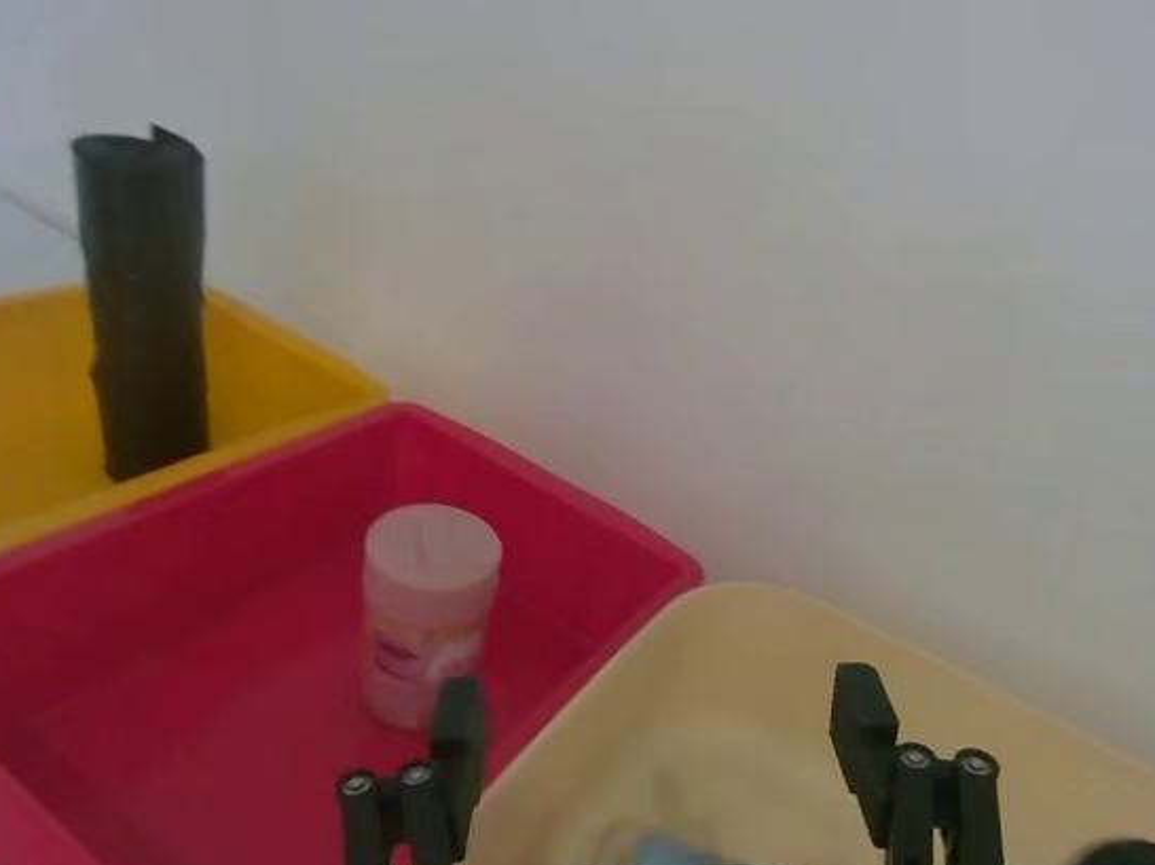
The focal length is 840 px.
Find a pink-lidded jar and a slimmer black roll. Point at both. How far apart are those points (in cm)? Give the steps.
Pink-lidded jar: pixel (434, 555), depth ≈ 30.3 cm
Slimmer black roll: pixel (142, 185), depth ≈ 33.3 cm
Gap across the image ≈ 19.4 cm
Depth gap = 33.3 - 30.3 = 3.0 cm
Straight-line distance = √(gap across the image² + depth gap²) = √(19.4² + 3.0²) = 19.6 cm
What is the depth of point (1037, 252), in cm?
31.4
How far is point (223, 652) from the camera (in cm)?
34.5
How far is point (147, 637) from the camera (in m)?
0.330
